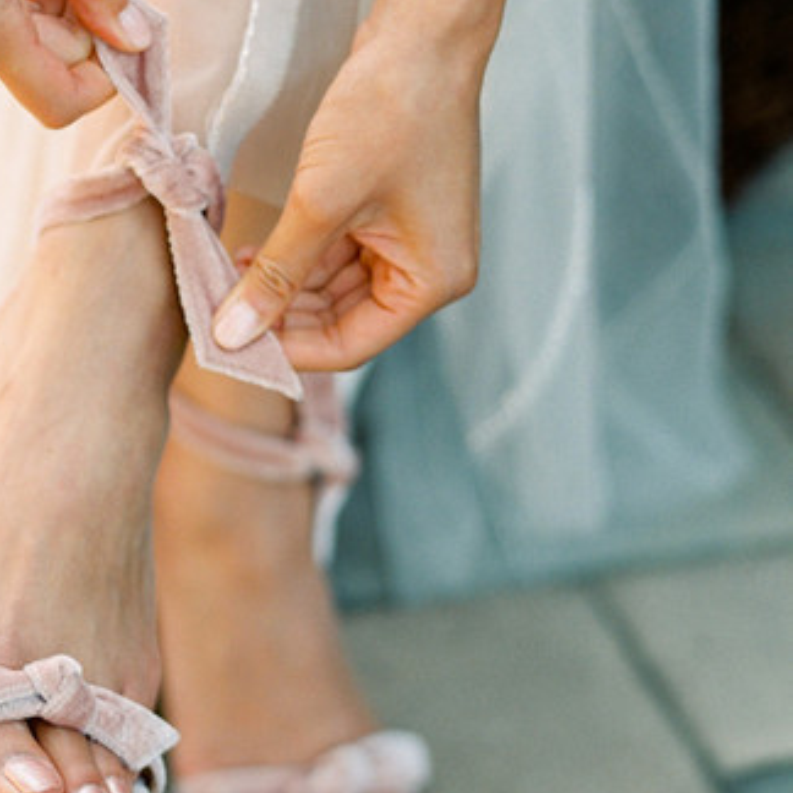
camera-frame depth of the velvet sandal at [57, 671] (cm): 91.3
